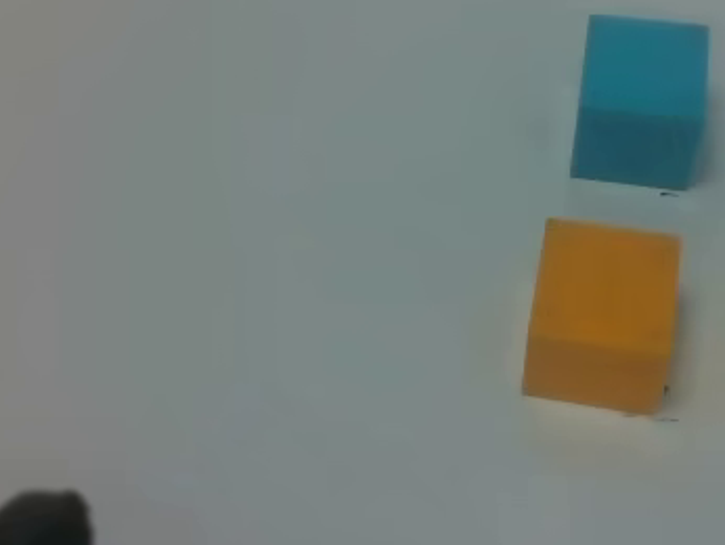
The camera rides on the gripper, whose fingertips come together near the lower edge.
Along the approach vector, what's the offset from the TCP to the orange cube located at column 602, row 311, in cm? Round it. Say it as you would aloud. twenty-one centimetres
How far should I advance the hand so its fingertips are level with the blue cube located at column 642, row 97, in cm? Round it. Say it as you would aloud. twenty-eight centimetres
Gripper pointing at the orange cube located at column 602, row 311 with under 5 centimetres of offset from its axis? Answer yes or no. no
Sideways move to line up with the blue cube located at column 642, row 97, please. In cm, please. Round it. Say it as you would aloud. right by six centimetres
